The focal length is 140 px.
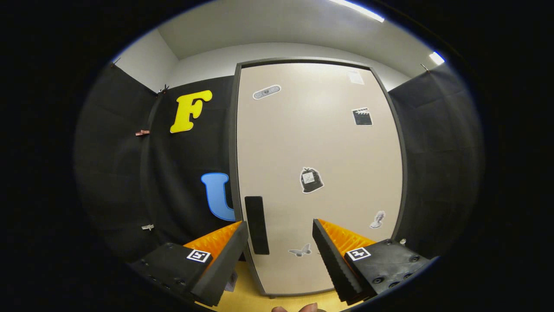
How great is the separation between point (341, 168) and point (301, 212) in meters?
0.12

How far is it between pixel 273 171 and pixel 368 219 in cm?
22.9

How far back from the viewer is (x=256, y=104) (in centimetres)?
25.8

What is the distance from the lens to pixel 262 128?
0.25 m

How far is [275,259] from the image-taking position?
21.4cm

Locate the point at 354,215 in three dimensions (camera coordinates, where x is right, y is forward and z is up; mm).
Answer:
(141, 221, -127)

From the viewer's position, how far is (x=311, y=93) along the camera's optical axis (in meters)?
0.26

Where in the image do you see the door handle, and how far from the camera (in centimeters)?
(257, 224), 22.6 centimeters

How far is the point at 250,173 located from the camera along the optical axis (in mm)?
239

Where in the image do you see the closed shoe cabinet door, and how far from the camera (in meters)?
(320, 143), 0.242 meters

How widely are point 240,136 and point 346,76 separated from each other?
0.986 feet

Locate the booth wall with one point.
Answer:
[130, 173]

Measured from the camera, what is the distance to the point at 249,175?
239mm

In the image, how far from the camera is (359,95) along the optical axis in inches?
9.92

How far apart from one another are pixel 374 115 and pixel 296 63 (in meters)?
0.24

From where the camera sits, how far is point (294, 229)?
0.22m

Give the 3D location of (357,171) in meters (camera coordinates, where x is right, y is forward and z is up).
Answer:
(0.142, 0.232, -0.029)
